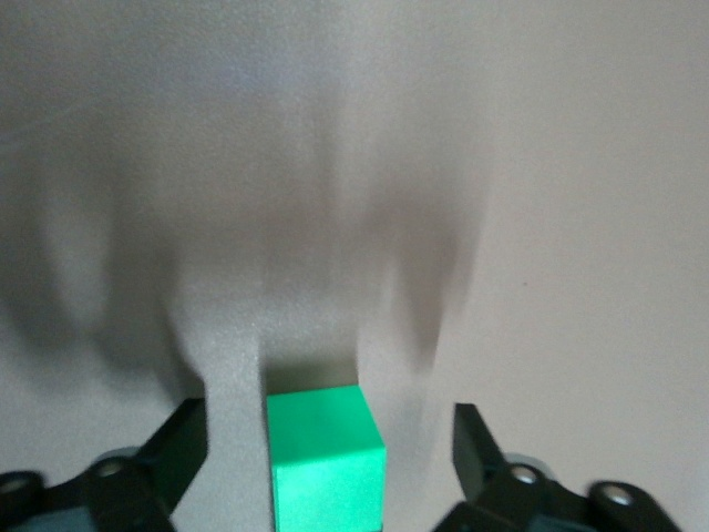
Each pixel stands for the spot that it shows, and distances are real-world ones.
distance from the point at [329, 296] to the point at [217, 22]	8.9 centimetres
the point at [194, 41] ↔ the point at [83, 264] distance	7.2 centimetres
nearest pick (the point at [329, 296], the point at [635, 418])	The point at [329, 296]
spatial distance the point at [274, 61] to the point at [635, 418]	22.4 centimetres
sensor-to-point at [194, 41] distance	11.7 centimetres
the point at [274, 61] depth value	12.3 centimetres
